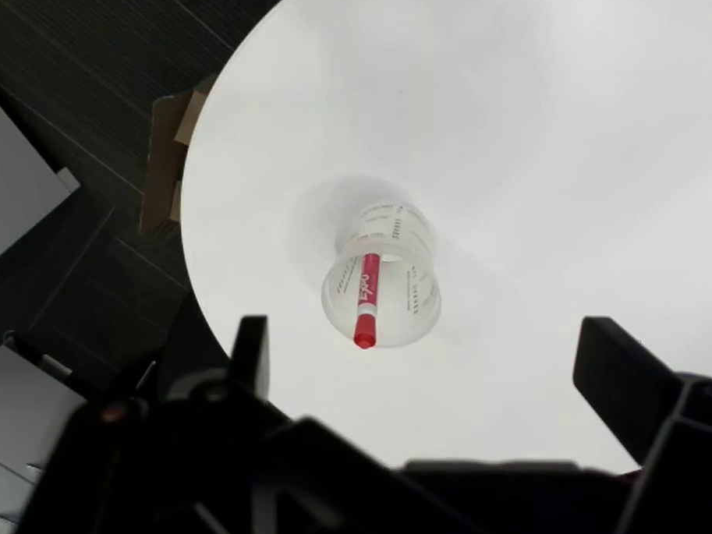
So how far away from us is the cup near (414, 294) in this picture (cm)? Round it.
46 centimeters

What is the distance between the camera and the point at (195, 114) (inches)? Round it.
40 inches

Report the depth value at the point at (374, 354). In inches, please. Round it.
25 inches

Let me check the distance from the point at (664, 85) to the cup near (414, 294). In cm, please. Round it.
24 centimeters

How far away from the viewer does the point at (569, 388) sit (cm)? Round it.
61 centimeters

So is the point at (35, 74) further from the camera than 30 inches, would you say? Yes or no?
yes

